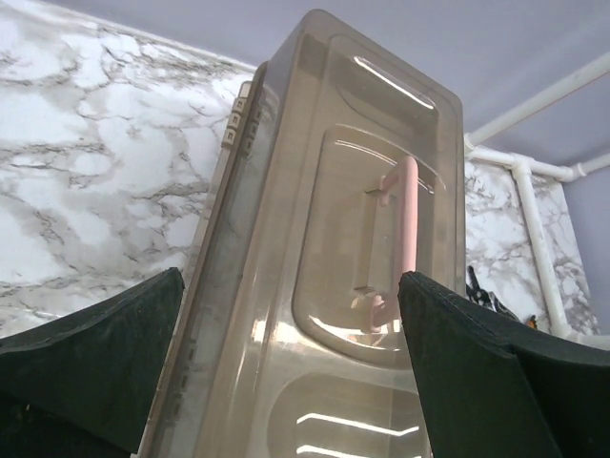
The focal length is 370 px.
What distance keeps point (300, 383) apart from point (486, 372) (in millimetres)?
156

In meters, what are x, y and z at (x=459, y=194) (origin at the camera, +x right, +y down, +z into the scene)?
(0.141, -0.036, 0.344)

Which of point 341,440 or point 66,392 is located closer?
point 66,392

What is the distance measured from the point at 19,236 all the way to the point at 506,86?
69.9cm

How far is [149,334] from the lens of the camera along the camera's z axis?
0.118 meters

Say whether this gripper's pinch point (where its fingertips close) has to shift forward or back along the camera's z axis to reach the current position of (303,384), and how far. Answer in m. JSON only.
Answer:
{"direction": "forward", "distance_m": 0.068}

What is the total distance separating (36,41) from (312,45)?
0.327m

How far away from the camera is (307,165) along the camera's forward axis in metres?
0.268

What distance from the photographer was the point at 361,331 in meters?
0.248

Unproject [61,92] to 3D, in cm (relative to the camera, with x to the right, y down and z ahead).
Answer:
(-27.1, -15.5, 40.6)

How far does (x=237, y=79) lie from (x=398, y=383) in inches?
17.63

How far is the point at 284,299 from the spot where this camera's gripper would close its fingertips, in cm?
8.2

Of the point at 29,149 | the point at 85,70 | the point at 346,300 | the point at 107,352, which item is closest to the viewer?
the point at 107,352

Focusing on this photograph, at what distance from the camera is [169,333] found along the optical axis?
136 millimetres

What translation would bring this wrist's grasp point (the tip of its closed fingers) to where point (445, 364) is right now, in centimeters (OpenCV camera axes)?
(4.4, 1.7, -4.9)

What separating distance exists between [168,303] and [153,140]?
0.357 metres

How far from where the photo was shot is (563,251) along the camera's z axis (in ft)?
2.607

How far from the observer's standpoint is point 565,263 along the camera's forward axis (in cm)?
78.5

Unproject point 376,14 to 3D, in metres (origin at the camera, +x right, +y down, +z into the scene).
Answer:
(0.087, -0.276, 0.468)

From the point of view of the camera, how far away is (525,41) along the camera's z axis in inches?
20.50

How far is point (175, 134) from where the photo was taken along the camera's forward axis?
0.455 metres

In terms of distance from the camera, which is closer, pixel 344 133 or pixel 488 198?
pixel 344 133

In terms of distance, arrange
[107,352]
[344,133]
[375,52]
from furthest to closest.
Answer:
[375,52], [344,133], [107,352]

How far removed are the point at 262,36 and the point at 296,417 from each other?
0.472 meters

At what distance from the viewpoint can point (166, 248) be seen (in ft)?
1.348

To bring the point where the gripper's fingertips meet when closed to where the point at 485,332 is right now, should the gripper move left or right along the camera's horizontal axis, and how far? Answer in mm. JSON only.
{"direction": "right", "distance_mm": 47}

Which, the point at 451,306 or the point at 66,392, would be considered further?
the point at 451,306
